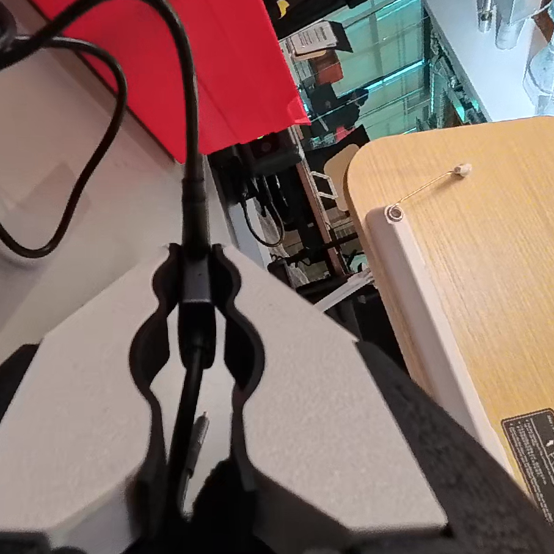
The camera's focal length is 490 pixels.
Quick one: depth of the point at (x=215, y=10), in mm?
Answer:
269 mm
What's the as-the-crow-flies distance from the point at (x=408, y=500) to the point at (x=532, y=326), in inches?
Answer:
13.3 in
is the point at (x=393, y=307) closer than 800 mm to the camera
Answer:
yes
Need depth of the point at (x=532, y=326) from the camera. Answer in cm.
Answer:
37.0 cm
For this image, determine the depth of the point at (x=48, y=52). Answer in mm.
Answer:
238 mm
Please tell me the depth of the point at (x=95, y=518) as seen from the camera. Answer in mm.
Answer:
62 mm
